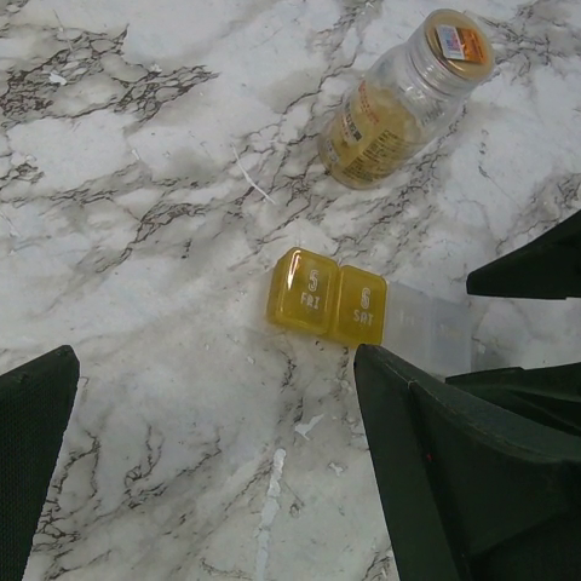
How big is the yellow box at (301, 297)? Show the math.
Physical span ~ 4.0 cm
Edges: (295, 328), (310, 252)
Apparent span = sqrt((310 - 295)**2 + (328 - 252)**2) = 77 px
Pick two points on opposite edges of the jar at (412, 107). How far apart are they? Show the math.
Physical span ~ 4.8 cm
Edges: (372, 67), (438, 134)
Apparent span = sqrt((438 - 372)**2 + (134 - 67)**2) = 94 px
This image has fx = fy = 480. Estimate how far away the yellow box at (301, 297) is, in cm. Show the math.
Distance from the camera = focal length * physical span / apparent span = 480 * 4.0 / 77 = 24.9 cm
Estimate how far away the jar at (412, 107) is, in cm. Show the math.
Distance from the camera = focal length * physical span / apparent span = 480 * 4.8 / 94 = 24.5 cm
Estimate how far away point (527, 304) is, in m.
0.314
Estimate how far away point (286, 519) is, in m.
0.224
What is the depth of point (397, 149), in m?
0.252
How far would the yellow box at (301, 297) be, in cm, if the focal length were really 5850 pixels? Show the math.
Distance from the camera = focal length * physical span / apparent span = 5850 * 4.0 / 77 = 303.9 cm
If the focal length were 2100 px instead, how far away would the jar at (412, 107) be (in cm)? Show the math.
Distance from the camera = focal length * physical span / apparent span = 2100 * 4.8 / 94 = 107.2 cm
